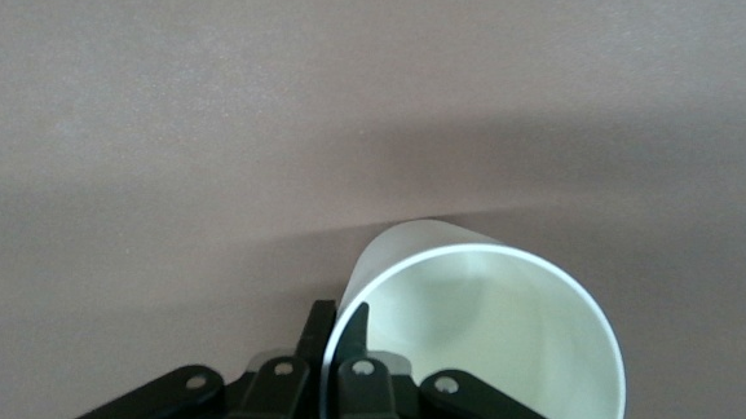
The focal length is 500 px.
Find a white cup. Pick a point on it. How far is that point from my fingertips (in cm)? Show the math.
Where the fingertips would meet: at (337, 348), depth ~ 16.4 cm
White cup: at (458, 299), depth ~ 20.2 cm
Ahead = object depth - fingertip depth = 20.2 - 16.4 = 3.8 cm
Right of the fingertips ~ 4.6 cm
Down from the fingertips ~ -0.6 cm
Distance = sqrt(ahead**2 + right**2 + down**2) = sqrt(3.8**2 + 4.6**2 + (-0.6)**2) = 6.0 cm
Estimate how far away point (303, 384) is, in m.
0.113
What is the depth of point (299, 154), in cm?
20.1
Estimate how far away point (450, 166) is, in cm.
20.1
